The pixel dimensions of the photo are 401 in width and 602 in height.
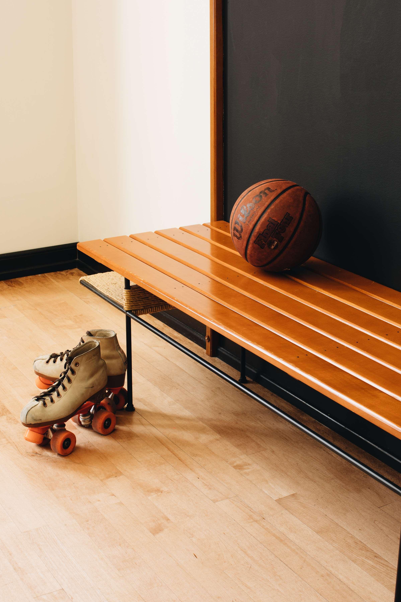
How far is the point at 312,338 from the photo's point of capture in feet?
4.88

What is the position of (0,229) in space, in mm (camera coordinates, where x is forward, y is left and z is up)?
(3585, 1095, 393)

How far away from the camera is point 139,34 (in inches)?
115

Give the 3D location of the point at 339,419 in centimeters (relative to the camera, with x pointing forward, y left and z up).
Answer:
(212, -45, -38)

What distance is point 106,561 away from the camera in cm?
160

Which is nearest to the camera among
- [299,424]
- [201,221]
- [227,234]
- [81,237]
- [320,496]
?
[299,424]

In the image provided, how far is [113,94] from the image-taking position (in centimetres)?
321

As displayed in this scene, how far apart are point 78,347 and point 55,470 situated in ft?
1.26

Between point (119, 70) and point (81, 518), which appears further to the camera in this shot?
point (119, 70)

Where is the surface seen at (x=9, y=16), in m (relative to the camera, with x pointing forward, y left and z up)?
(3.34, 0.97, 1.45)

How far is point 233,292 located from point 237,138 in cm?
81

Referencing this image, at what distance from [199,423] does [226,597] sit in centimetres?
76

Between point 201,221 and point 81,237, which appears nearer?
point 201,221

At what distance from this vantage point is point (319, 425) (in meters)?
2.19

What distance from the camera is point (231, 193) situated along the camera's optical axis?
8.00 ft

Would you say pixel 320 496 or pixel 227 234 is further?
pixel 227 234

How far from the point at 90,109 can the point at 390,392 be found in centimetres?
268

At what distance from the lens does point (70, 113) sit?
365cm

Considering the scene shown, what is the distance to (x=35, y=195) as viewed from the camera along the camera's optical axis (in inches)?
144

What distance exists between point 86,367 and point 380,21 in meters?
1.29

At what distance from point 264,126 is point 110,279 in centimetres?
82

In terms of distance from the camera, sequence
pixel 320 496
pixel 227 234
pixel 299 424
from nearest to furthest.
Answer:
pixel 299 424, pixel 320 496, pixel 227 234

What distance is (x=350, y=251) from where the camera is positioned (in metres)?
1.96
